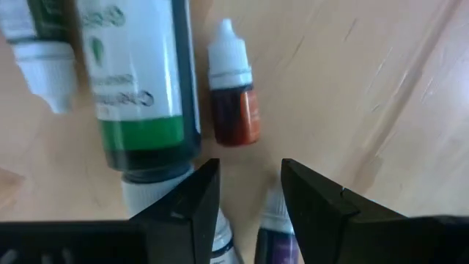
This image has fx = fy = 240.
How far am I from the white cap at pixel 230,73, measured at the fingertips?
4.6 cm
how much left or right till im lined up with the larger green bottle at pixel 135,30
left by 3.8 cm
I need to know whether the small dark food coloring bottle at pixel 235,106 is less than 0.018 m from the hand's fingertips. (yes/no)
no
